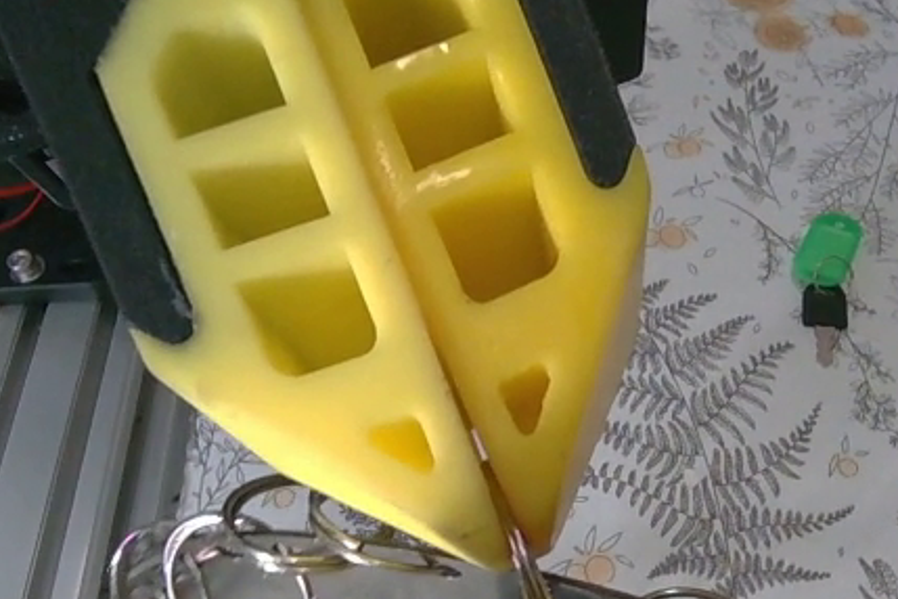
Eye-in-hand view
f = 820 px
Prompt: Is the green key too wide to fit in the gripper, which opens to 4cm?
a: Yes
b: No
Response: b

Prompt: Pick right or left: which way should the green key move to be centred horizontally in this photo?
a: right
b: left
Response: b

